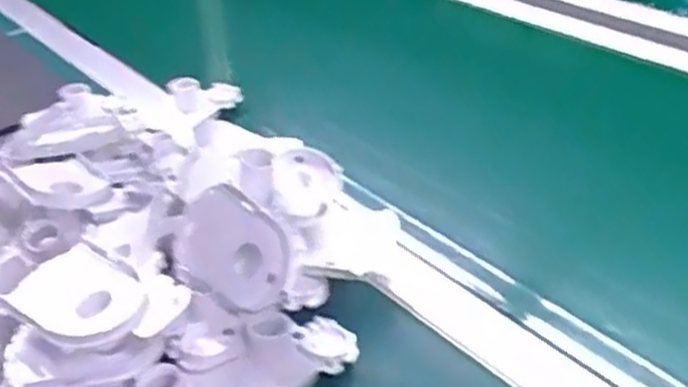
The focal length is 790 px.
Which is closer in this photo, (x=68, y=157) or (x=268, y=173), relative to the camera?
(x=268, y=173)

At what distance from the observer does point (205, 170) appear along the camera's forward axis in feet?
1.890

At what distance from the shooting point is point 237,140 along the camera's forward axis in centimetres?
62.3

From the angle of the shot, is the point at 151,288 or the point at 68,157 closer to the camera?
the point at 151,288

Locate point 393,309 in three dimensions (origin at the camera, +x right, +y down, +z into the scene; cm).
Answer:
(3.3, 7.6, 52.2)

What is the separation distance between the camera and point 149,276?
47.1 centimetres

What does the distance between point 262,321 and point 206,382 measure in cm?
5.2

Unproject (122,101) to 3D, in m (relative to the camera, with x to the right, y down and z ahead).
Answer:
(-0.223, -0.092, 0.788)

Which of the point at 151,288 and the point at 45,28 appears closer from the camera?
the point at 151,288

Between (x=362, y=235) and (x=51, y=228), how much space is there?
0.226m

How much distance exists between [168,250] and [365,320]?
0.138 metres

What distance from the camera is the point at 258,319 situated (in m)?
0.497

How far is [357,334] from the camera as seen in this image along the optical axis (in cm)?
51.4

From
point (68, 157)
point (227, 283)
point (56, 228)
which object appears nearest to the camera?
point (227, 283)

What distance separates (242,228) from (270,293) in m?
0.051

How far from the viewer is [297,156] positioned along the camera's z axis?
63.6cm

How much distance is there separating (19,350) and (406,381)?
0.234 metres

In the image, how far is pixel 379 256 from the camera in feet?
1.917

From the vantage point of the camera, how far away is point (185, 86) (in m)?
0.787

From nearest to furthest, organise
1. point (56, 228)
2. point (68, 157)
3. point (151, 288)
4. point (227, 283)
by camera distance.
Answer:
1. point (151, 288)
2. point (227, 283)
3. point (56, 228)
4. point (68, 157)

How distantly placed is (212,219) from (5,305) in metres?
0.129

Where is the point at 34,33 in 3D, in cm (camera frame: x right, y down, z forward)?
(-38.6, -20.0, 97.4)

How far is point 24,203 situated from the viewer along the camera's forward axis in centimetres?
60.9
